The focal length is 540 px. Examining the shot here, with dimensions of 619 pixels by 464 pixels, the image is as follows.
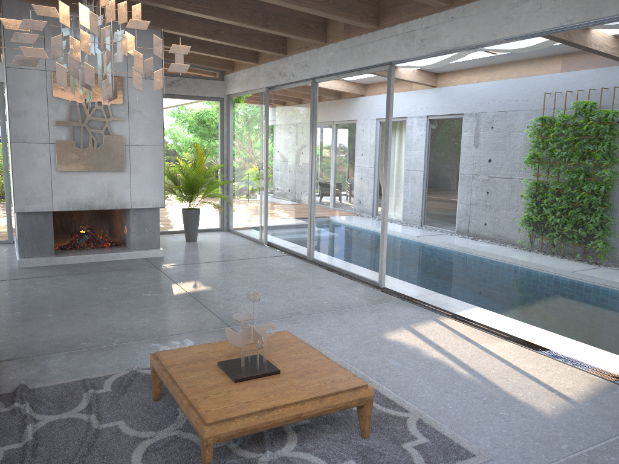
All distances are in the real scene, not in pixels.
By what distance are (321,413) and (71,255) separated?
19.6 ft

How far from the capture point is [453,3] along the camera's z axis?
5238 millimetres

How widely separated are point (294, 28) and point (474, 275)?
4.28m

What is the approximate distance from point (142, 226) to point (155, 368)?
5.15 metres

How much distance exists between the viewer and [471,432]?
3.33 meters

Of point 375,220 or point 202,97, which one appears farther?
point 202,97

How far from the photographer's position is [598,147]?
8200mm

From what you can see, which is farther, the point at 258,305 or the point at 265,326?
the point at 258,305

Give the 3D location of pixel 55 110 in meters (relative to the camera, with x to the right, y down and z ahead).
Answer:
(-3.48, -1.66, 7.36)

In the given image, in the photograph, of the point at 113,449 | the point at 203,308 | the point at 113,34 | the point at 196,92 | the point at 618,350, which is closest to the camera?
the point at 113,449

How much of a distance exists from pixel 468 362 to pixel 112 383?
280 centimetres

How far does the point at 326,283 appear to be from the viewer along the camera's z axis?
22.9ft

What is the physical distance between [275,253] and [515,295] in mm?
3791

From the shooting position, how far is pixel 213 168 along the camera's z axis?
10336 mm

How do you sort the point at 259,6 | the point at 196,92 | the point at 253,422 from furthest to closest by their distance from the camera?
the point at 196,92 > the point at 259,6 > the point at 253,422

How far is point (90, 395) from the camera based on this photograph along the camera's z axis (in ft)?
12.0

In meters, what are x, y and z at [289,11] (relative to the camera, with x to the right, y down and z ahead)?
(-0.26, -2.85, 6.92)

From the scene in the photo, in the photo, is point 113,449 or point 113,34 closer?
point 113,449

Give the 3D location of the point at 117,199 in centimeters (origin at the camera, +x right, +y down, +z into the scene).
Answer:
(-284, -49, 792)

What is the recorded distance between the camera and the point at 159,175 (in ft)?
26.8

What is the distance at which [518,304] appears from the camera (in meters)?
6.39

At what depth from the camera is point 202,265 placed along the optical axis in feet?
25.6

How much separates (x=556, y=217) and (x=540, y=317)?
3.63 metres
